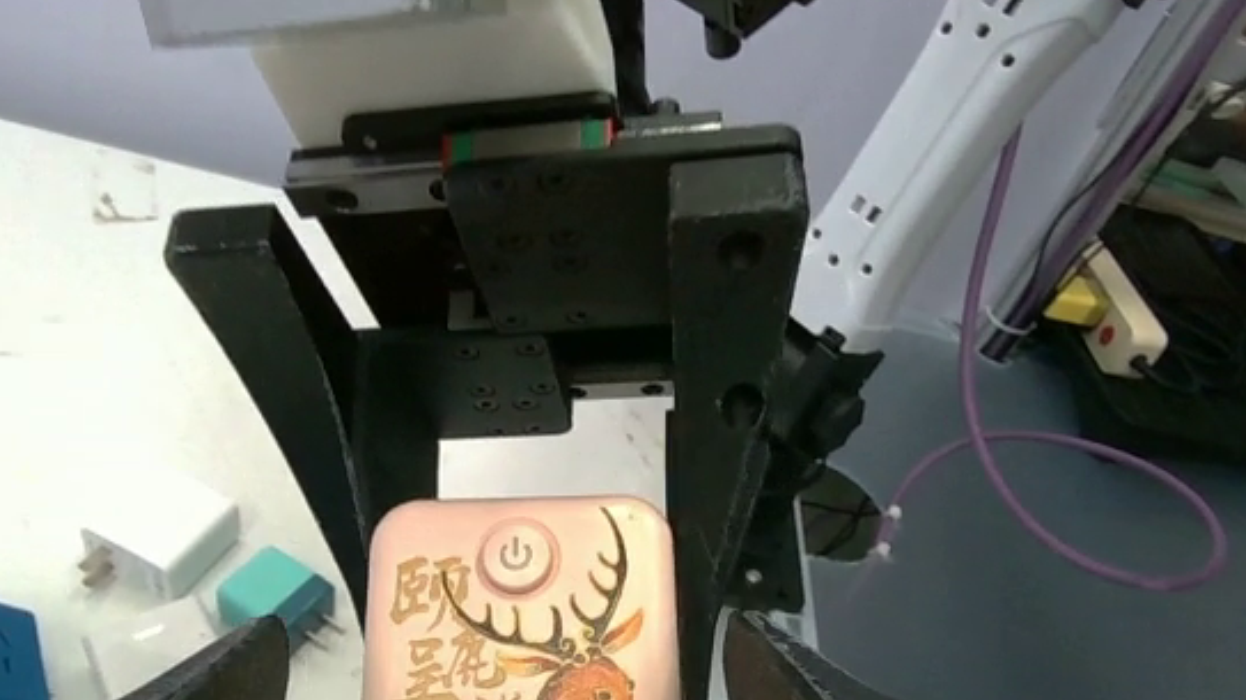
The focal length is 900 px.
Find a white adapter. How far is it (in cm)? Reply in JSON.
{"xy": [159, 533], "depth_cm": 44.7}
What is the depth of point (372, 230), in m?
0.184
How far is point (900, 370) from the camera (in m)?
0.757
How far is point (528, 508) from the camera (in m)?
0.169
